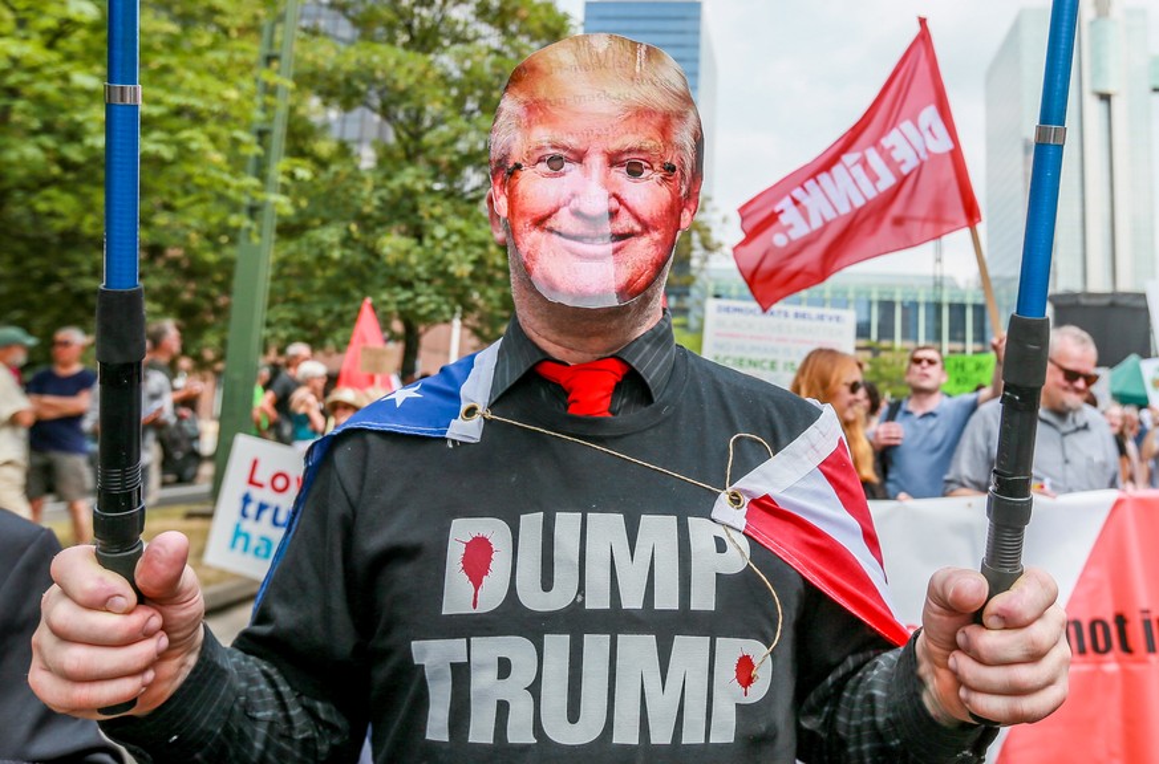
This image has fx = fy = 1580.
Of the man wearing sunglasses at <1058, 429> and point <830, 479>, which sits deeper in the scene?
The man wearing sunglasses at <1058, 429>

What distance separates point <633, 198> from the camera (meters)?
About 2.06 m

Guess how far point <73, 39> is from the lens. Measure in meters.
About 5.39 m

